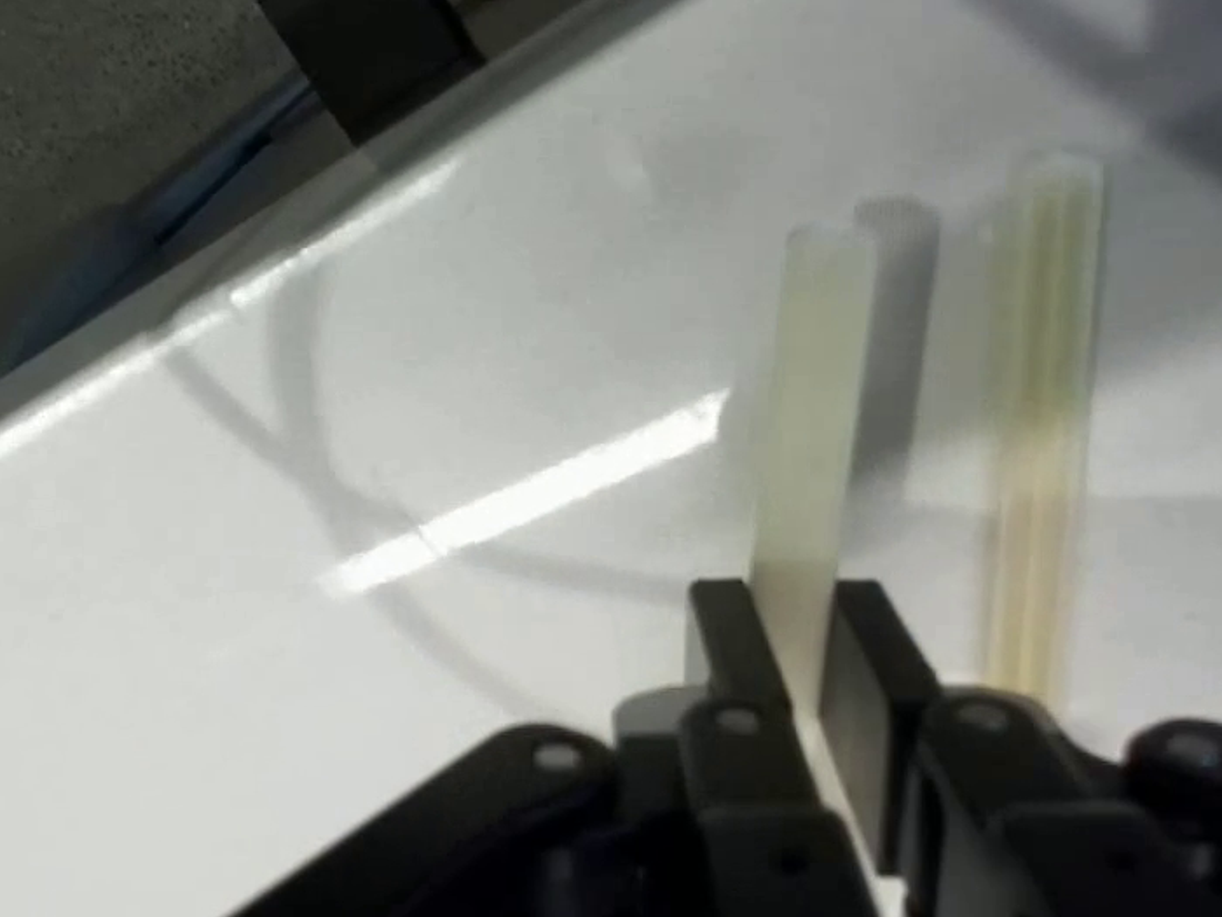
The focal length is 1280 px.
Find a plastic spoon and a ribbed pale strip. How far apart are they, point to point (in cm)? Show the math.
Plastic spoon: at (817, 397), depth ≈ 16.7 cm
Ribbed pale strip: at (1041, 432), depth ≈ 16.7 cm
Offset in the image plane ≈ 2.9 cm
Depth offset = 16.7 - 16.7 = 0.0 cm
Straight-line distance = √(offset in the image plane² + depth offset²) = √(2.9² + 0.0²) = 2.9 cm
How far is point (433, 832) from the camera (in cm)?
10.9
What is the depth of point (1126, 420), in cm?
16.8
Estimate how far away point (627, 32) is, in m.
0.155
